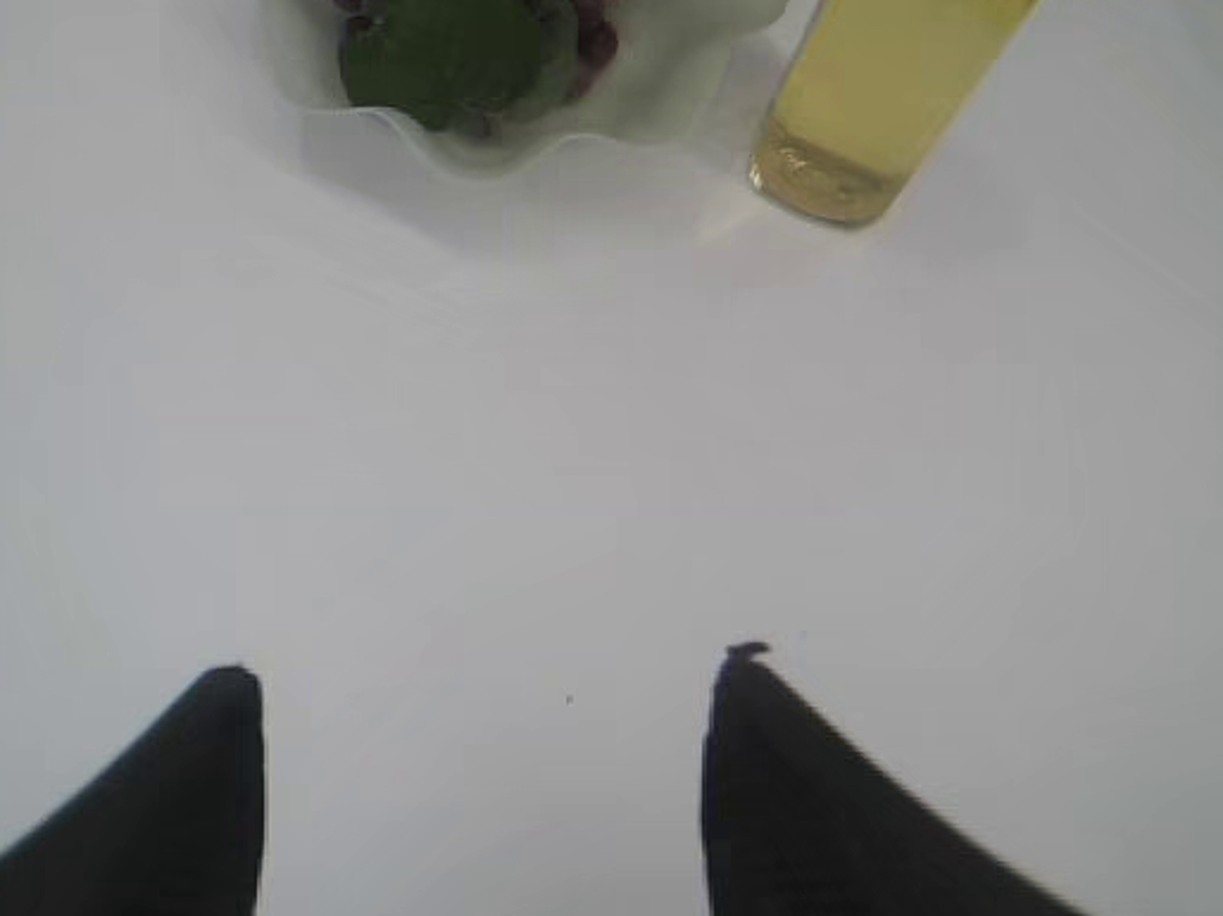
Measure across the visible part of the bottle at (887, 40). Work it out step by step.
True span ≈ 5.7 cm
Edge pixels: (817, 5), (977, 85)
Span in pixels = sqrt((977 - 817)^2 + (85 - 5)^2) = 179 px
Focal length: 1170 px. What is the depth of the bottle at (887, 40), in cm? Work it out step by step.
Distance from the camera = focal length * true span / span in pixels = 1170 * 5.7 / 179 = 37.3 cm
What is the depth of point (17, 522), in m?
0.409
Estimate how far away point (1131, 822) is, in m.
0.392
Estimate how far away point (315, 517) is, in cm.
41.4
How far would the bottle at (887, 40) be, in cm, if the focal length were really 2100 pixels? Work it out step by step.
Distance from the camera = focal length * true span / span in pixels = 2100 * 5.7 / 179 = 66.9 cm
